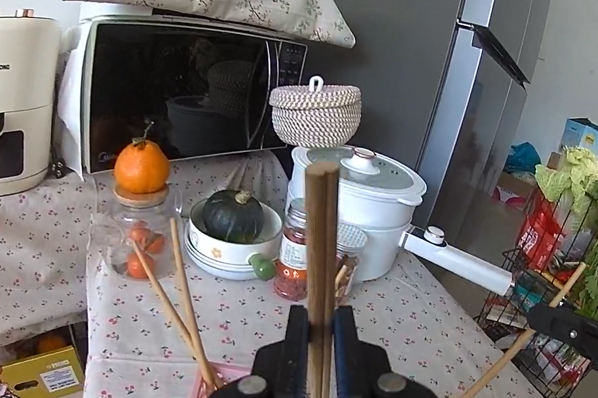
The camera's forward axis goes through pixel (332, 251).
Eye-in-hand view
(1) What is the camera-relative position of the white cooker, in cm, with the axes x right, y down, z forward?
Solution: (8.9, -5.2, 50.2)
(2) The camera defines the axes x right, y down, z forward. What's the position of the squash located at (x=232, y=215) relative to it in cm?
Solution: (-13.0, -1.9, 51.4)
